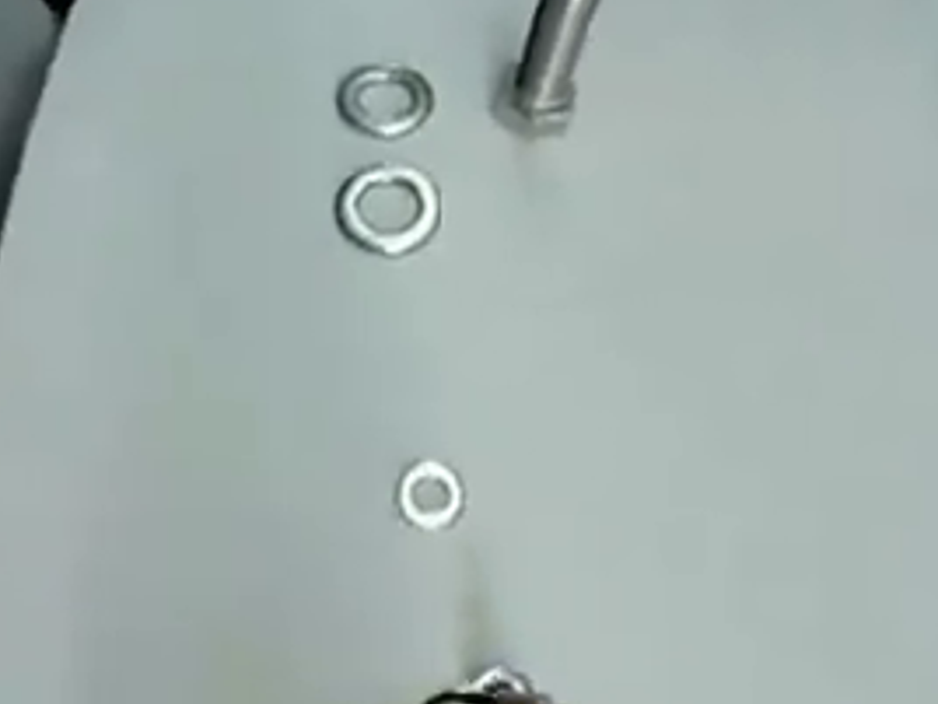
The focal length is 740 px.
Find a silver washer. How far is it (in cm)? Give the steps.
Position in the image: (372, 82)
Endpoints: (337, 101), (432, 101)
Size in pixels = 432 - 337 = 95 px
Real size ~ 3.6 cm
Depth = focal length * real size / size in pixels = 740 * 3.6 / 95 = 28.0 cm
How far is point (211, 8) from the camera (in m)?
0.277
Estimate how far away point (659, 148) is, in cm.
27.0
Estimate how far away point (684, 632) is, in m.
0.208
